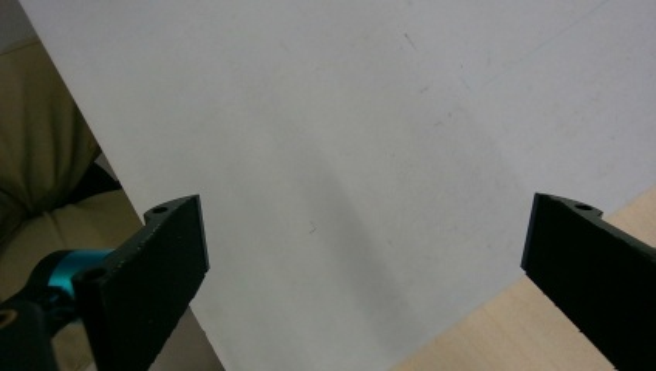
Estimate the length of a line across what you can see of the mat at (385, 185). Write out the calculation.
Real size: about 37.0 cm
Edge pixels: (123, 185), (649, 185)
Apparent size = 649 - 123 = 526 px
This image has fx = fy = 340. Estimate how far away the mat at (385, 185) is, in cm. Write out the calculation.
Depth = focal length * real size / apparent size = 340 * 37.0 / 526 = 23.9 cm
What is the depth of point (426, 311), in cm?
22.4
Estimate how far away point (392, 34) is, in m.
0.253
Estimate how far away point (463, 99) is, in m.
0.243
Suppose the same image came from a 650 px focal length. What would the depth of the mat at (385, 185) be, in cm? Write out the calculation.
Depth = focal length * real size / apparent size = 650 * 37.0 / 526 = 45.7 cm
